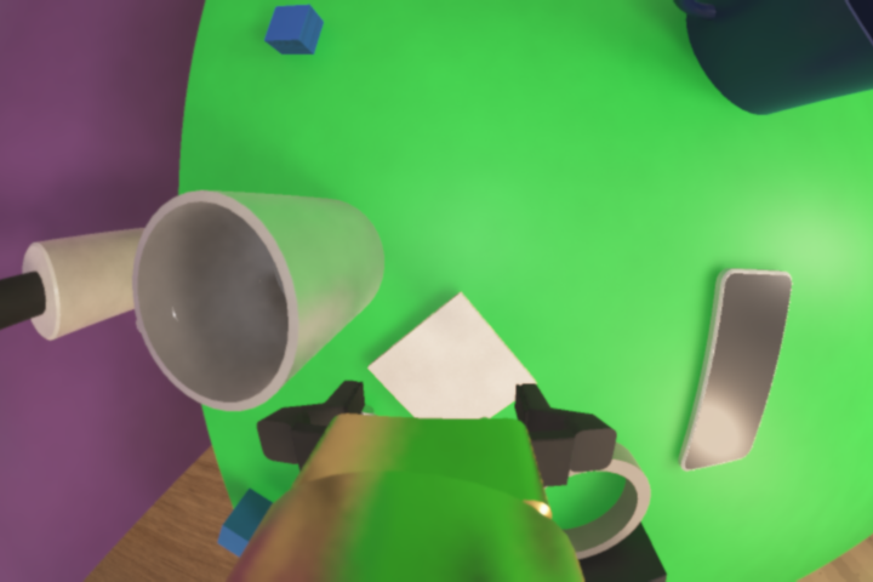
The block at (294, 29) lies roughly 0.194 meters from the fingertips.
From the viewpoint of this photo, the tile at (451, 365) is 0.194 meters away.
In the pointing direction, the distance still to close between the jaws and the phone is 0.028 meters.
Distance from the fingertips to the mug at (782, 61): 0.230 meters.
